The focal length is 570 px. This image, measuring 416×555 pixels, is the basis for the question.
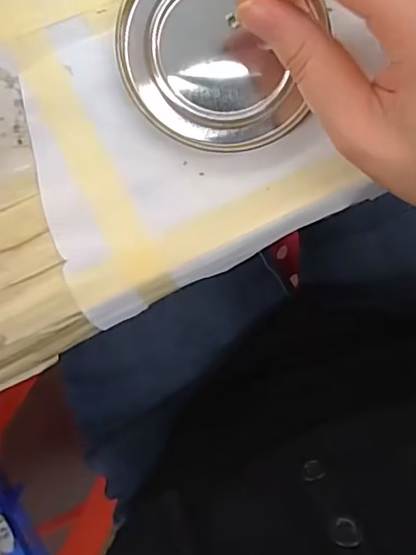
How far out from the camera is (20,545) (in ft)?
1.740

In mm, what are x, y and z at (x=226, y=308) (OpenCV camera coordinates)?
(15, 19, 427)

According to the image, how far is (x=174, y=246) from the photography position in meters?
0.232

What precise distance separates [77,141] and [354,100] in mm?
108

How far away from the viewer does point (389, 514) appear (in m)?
0.204

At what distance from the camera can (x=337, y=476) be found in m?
0.222

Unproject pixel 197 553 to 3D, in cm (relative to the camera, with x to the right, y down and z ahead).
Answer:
(-0.2, 8.8, 20.8)

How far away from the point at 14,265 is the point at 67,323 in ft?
0.104

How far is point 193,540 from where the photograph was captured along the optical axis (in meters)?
0.212

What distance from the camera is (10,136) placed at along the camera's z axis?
222 millimetres

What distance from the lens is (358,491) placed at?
214mm

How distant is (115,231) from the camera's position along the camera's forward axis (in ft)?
0.745

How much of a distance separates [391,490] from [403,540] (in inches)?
0.72

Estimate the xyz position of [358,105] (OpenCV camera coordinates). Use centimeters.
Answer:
(4.7, -5.5, 17.1)

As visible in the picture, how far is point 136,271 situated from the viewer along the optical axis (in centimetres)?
23.3
